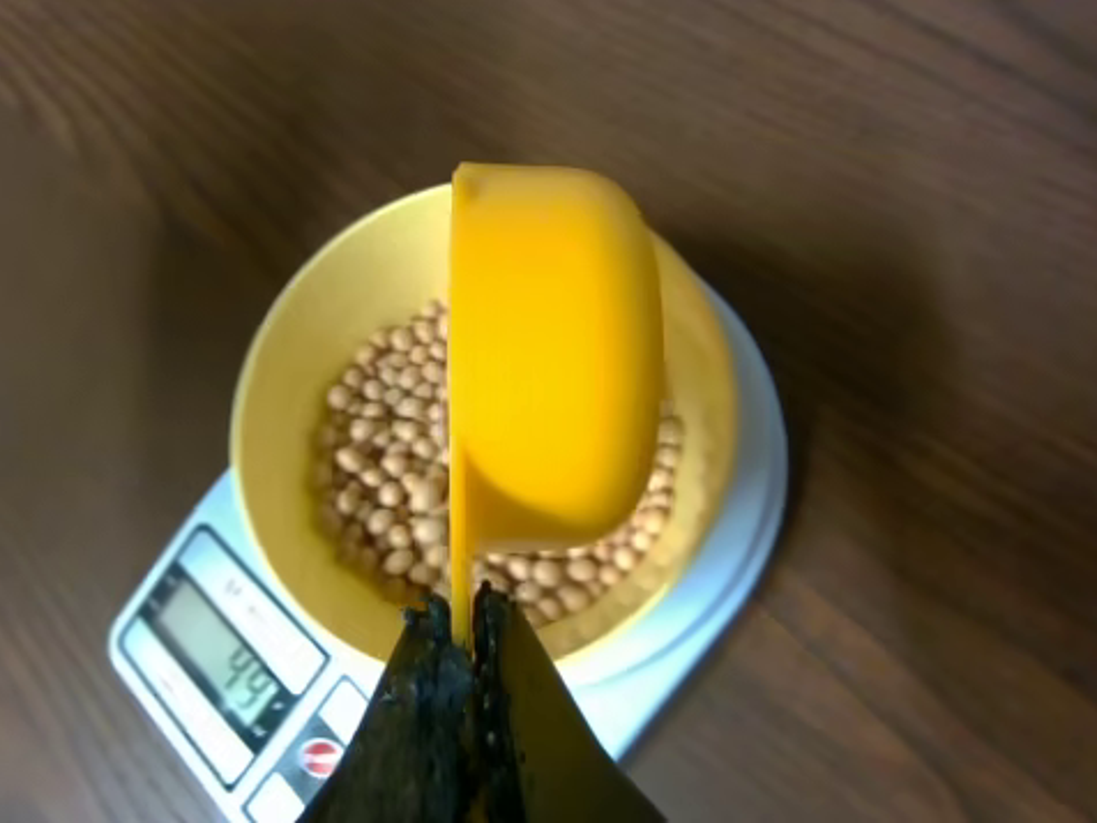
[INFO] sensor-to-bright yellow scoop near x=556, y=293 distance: 0.101 metres
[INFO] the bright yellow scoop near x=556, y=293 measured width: 0.029 metres
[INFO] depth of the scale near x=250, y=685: 0.239 metres
